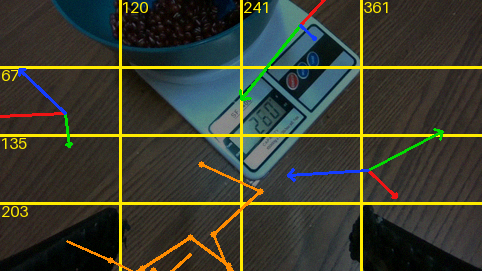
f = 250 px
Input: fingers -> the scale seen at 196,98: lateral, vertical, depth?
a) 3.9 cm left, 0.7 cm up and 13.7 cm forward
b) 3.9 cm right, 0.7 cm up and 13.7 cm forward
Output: a
